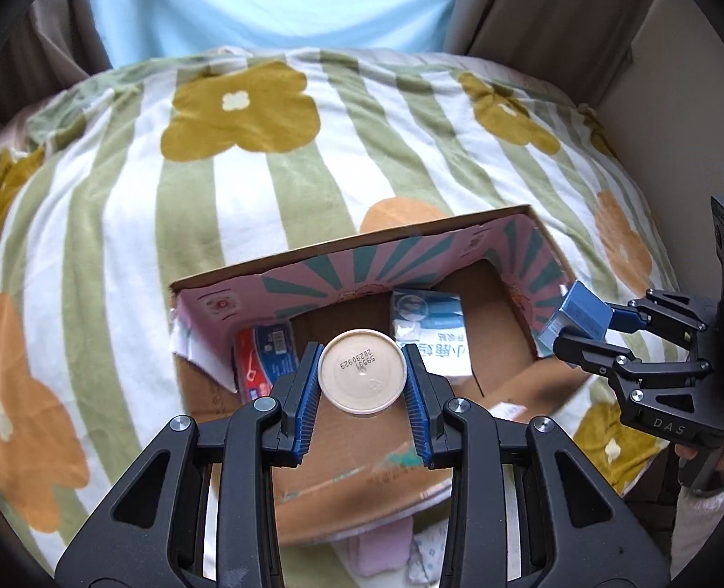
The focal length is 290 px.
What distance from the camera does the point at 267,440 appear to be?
0.238 ft

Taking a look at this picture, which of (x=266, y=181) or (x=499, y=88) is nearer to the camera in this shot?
(x=266, y=181)

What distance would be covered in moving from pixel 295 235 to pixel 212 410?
0.559 ft

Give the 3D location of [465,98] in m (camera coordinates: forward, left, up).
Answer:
(0.469, -0.217, 0.406)

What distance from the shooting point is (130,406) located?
0.187 meters

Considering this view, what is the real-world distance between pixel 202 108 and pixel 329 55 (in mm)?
278

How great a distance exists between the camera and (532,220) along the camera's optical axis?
23.7 cm

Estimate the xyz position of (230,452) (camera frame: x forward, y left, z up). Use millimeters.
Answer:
(62, 35, -42)

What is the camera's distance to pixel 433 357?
0.230 meters

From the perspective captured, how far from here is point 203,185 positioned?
26.4 centimetres

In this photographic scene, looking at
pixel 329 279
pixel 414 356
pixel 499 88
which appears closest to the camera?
pixel 414 356

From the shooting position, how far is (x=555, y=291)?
232mm

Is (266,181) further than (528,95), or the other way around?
(528,95)

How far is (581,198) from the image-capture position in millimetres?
425

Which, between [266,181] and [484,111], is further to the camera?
[484,111]

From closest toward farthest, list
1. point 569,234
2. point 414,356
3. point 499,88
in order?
point 414,356 < point 569,234 < point 499,88

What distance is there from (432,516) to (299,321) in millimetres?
230

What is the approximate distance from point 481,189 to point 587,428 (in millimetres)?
369

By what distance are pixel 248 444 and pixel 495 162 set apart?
19.48 inches

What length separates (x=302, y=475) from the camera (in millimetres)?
211

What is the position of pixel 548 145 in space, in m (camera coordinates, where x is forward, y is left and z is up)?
(0.472, -0.411, 0.324)

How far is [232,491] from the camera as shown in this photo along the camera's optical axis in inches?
1.98
